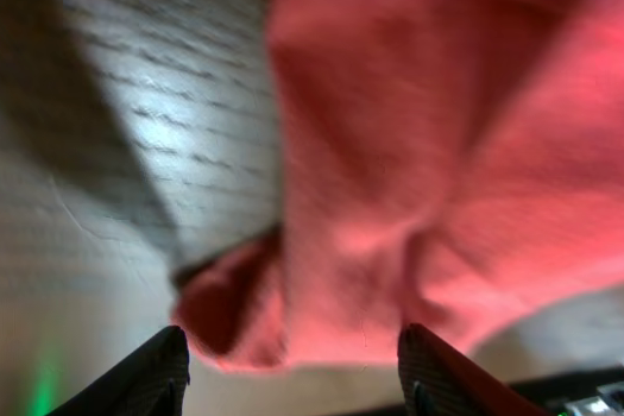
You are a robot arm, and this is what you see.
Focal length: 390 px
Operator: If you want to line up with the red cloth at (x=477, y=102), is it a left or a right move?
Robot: Right
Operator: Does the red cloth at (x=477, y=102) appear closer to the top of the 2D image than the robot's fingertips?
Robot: Yes
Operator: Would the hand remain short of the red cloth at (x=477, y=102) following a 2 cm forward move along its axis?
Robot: No
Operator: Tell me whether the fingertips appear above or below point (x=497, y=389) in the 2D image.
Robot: Above
